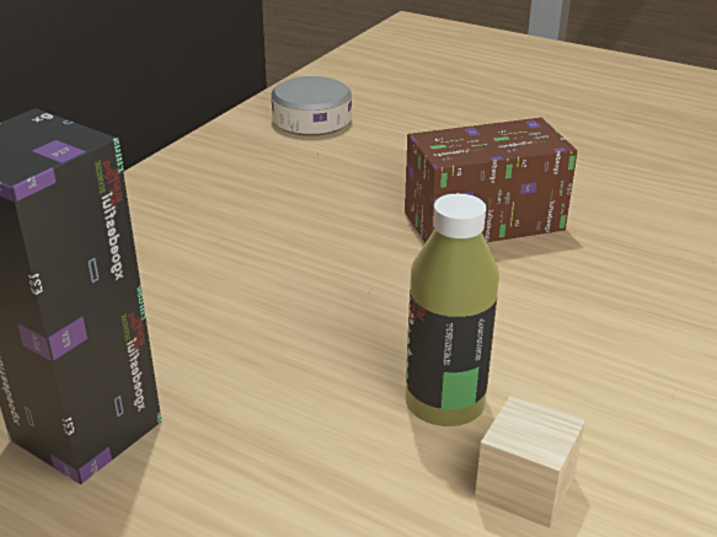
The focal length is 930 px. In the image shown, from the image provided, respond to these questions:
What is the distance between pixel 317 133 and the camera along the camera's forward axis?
38.04 inches

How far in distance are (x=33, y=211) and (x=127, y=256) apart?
0.247 feet

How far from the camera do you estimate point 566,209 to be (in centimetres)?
80.1

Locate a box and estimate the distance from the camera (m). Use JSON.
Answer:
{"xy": [53, 285], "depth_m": 0.490}

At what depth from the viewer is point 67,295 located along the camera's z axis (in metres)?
0.501

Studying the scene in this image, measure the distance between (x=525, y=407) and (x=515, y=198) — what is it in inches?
10.61

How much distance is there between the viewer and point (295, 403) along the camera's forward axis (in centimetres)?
62.3

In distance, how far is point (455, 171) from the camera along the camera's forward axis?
0.748 metres

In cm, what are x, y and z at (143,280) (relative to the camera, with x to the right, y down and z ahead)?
(-17.2, 1.0, 74.5)

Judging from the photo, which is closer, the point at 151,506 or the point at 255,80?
the point at 151,506

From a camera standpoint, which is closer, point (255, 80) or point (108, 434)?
point (108, 434)

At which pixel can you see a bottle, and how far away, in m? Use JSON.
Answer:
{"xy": [451, 316], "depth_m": 0.557}

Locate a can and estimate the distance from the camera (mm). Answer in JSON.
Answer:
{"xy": [311, 106], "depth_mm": 952}

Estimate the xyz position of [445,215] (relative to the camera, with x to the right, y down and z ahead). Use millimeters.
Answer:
(50, -30, 537)

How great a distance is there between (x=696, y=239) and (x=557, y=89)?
33.7 centimetres

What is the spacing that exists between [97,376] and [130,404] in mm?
41

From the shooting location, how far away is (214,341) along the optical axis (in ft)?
2.232

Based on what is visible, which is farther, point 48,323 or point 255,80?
point 255,80

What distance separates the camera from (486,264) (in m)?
0.553

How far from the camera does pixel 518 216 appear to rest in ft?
2.593
